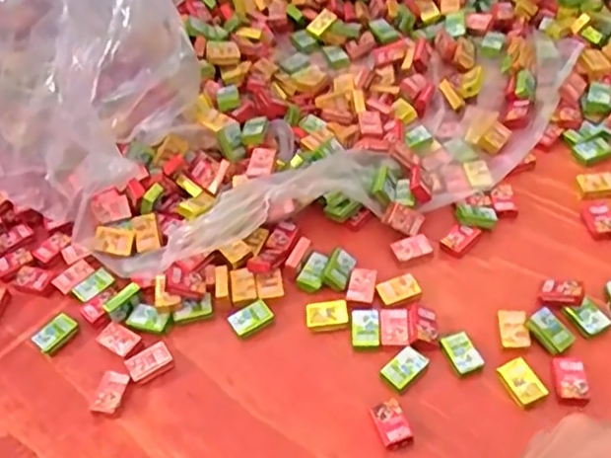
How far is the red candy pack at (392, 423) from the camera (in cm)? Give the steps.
Opposite edges: (382, 402), (402, 446)
True size ≈ 2.7 cm
Size in pixels = √((402 − 382)² + (446 − 402)²) = 48 px
Focal length ≈ 650 px
Depth = focal length × true size ÷ size in pixels = 650 × 2.7 ÷ 48 = 36.6 cm
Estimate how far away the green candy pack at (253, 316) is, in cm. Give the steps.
Opposite edges: (232, 329), (269, 308)
True size ≈ 2.7 cm
Size in pixels = √((269 − 232)² + (329 − 308)²) = 43 px
Depth = focal length × true size ÷ size in pixels = 650 × 2.7 ÷ 43 = 40.8 cm
